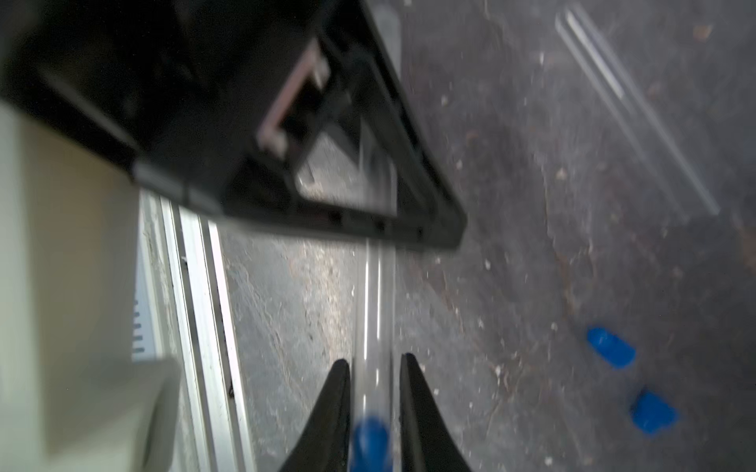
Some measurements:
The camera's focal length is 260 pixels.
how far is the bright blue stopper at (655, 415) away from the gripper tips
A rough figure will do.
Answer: It's 19 cm.
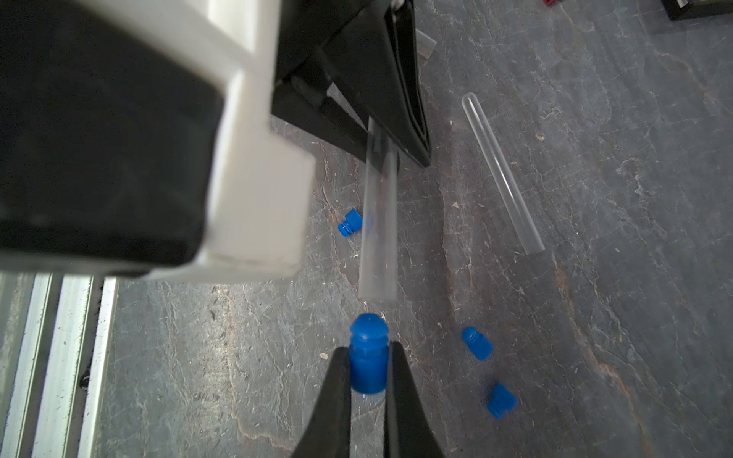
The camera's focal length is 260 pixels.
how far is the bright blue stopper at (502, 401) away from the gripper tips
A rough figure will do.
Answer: It's 17 cm.
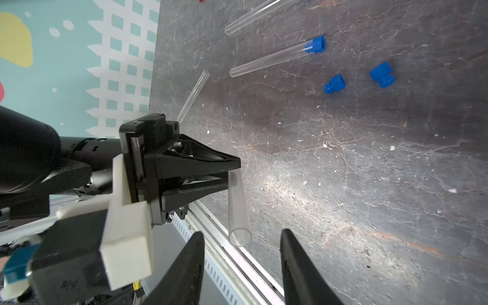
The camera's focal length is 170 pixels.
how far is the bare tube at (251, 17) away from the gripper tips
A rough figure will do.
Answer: It's 32 cm.
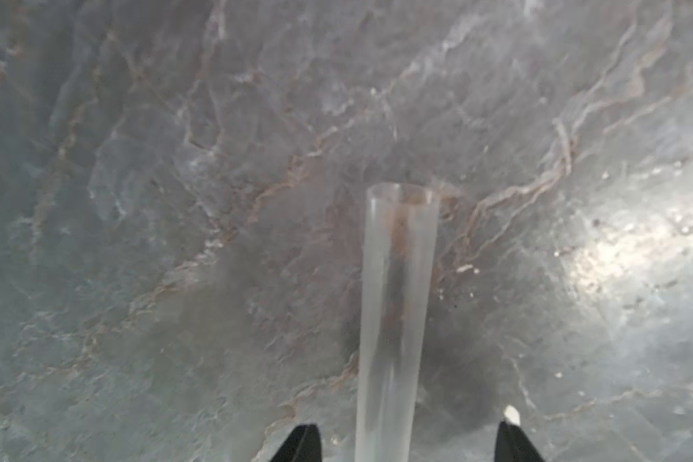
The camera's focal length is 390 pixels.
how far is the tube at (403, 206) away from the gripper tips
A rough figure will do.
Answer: It's 6 cm.
